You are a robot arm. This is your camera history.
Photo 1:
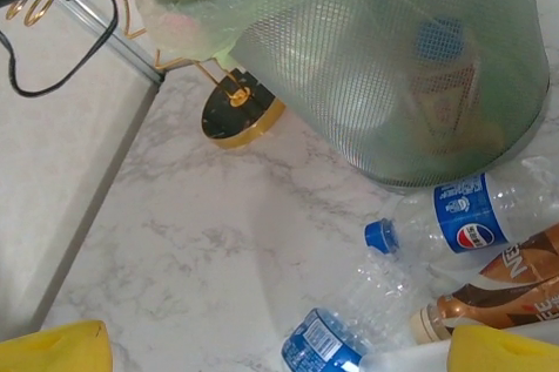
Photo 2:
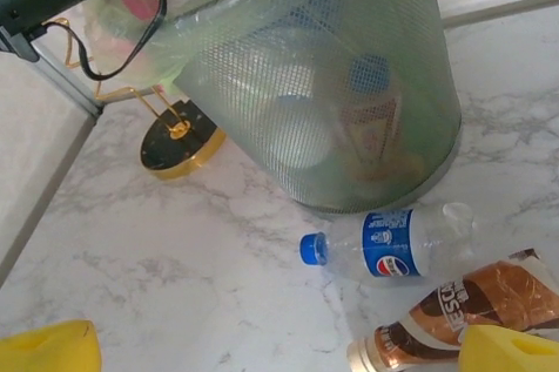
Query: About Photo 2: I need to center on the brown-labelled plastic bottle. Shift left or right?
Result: right
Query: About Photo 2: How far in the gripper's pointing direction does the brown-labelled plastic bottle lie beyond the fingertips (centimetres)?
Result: 18.0 centimetres
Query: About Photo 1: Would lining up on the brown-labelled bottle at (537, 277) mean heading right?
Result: yes
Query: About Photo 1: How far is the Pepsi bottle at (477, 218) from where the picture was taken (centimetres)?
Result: 34.4 centimetres
